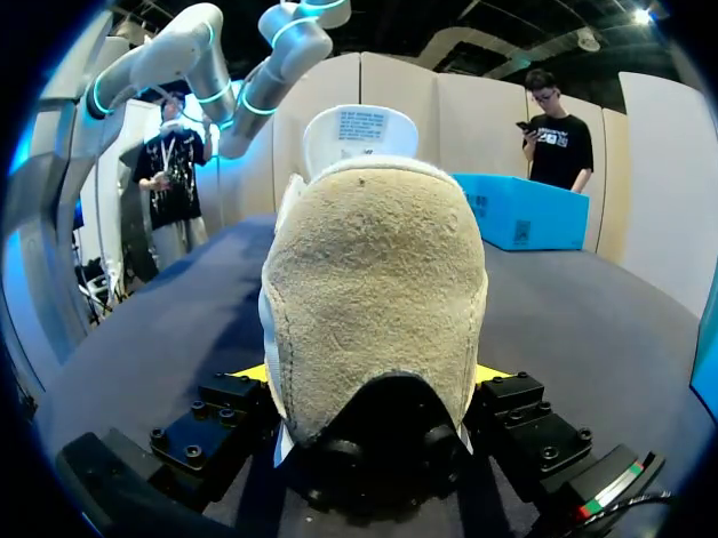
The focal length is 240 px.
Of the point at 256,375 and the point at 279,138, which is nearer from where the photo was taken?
the point at 256,375

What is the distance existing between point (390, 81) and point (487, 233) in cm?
159.2

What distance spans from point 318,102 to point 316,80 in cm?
20.5

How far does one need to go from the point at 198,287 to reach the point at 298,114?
1787mm

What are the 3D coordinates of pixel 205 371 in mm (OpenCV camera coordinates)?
(-115, 75, 140)

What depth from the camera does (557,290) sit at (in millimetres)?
237

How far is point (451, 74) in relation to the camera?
1413mm

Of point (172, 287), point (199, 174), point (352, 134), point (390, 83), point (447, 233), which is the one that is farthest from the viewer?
point (199, 174)

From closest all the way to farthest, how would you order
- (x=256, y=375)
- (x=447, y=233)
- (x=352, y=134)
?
(x=447, y=233) → (x=256, y=375) → (x=352, y=134)

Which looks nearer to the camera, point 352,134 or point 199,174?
point 352,134

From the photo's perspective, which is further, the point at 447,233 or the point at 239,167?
the point at 239,167

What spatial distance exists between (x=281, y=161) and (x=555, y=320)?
6.562 ft

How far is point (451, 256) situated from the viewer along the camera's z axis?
0.057m

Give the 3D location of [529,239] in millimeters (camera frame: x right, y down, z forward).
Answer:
(338, -62, 388)

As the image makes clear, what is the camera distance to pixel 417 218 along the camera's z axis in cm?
5.5

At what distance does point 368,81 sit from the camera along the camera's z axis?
1318mm

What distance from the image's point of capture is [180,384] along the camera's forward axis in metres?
0.123

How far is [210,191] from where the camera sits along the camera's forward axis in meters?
1.637

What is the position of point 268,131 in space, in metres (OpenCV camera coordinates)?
(-0.767, -1.136, 1.662)

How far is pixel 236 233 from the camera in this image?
0.578 metres

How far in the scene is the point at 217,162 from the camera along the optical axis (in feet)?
5.179

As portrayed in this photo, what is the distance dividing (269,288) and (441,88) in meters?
2.191

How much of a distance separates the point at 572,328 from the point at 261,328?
29.9 cm
